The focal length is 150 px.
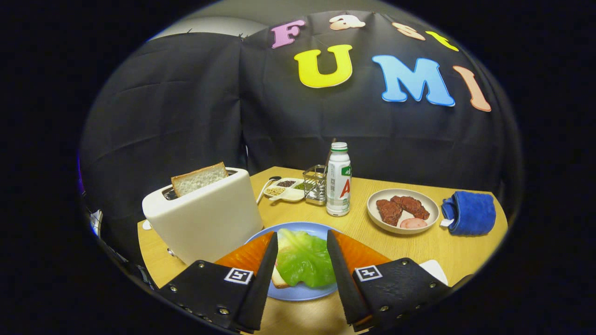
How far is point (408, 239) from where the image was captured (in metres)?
0.247

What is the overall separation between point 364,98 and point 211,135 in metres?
0.833

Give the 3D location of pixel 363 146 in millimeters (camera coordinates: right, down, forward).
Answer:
(258, -133, 605)

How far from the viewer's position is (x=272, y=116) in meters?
0.767

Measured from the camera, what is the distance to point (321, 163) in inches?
28.54

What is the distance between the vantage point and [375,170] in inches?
24.10

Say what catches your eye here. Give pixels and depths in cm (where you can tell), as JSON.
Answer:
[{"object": "boxy white toaster", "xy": [205, 216], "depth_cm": 19.6}, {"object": "tall white plastic bottle", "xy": [338, 181], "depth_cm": 34.7}, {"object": "leafy greens", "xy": [303, 257]}, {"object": "light wooden table", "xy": [446, 240]}, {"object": "round cream bowl", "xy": [402, 210], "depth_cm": 33.1}, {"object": "small wire-mesh metal holder", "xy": [316, 184]}]

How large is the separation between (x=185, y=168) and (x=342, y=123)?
0.855 metres

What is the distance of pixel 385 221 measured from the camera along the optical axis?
1.003 ft

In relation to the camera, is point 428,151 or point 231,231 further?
point 428,151

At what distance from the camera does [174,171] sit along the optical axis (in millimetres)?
609

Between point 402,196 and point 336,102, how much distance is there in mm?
509

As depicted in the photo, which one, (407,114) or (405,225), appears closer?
(405,225)

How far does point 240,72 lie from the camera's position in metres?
0.757

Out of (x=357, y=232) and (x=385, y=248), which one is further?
(x=357, y=232)

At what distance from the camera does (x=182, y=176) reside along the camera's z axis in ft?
0.643

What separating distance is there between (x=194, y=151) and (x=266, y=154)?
0.437 metres

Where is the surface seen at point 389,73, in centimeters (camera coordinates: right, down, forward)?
(37.0, -48.7, 42.5)
